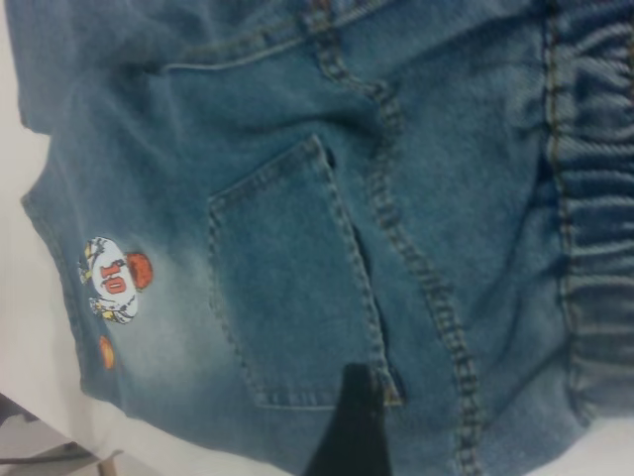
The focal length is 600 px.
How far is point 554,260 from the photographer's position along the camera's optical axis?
171 millimetres

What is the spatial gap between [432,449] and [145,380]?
0.772 ft

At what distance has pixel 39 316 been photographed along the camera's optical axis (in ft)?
2.007

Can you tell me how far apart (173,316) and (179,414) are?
2.59 inches

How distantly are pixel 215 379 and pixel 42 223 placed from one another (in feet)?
0.881

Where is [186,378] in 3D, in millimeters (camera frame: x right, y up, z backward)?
(-74, -79, -354)

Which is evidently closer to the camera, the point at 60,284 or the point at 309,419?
the point at 309,419

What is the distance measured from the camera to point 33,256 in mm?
585

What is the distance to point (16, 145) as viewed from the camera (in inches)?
21.68

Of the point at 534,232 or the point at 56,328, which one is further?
the point at 56,328

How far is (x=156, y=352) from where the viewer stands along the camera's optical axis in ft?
1.222

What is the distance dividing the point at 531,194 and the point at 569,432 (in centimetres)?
7.0

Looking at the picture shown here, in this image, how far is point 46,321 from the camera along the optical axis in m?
0.598

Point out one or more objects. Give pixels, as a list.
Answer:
- pocket (288, 288)
- waistband (594, 249)

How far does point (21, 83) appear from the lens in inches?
19.54

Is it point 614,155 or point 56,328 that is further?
point 56,328

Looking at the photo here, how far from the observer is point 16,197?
58.4 centimetres

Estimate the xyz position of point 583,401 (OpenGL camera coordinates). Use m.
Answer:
(0.077, -0.045, -0.173)
